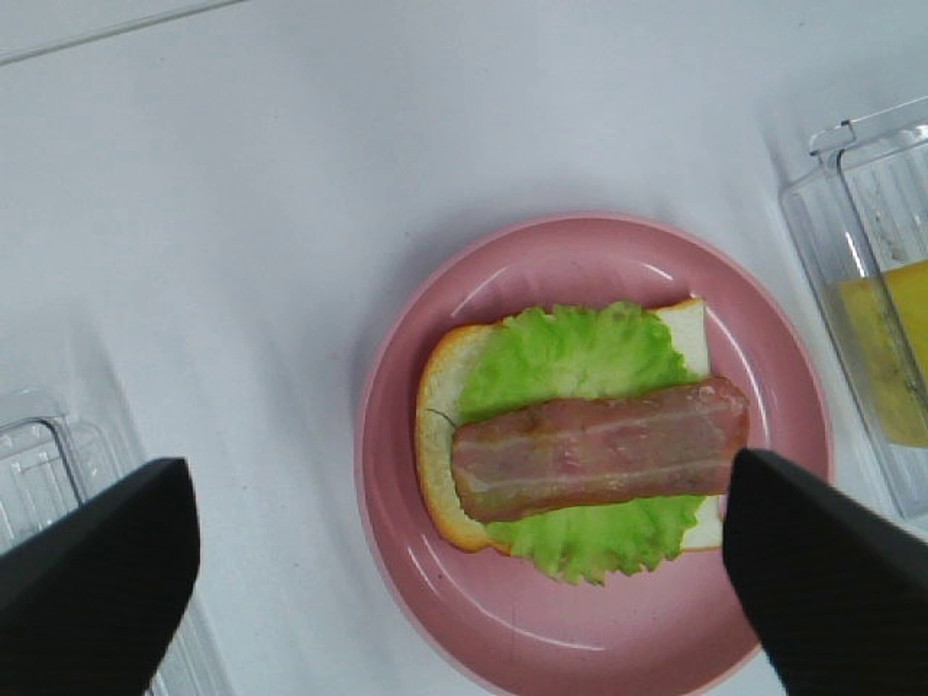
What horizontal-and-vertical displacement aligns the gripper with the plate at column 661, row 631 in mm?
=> right by 90 mm, down by 168 mm
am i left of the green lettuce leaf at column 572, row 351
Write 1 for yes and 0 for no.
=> 1
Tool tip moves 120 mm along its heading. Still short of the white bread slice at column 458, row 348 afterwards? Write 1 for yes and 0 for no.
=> 1
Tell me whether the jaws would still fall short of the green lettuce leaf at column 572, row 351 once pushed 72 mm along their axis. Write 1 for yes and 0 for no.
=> 1
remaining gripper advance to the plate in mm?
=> roughly 143 mm
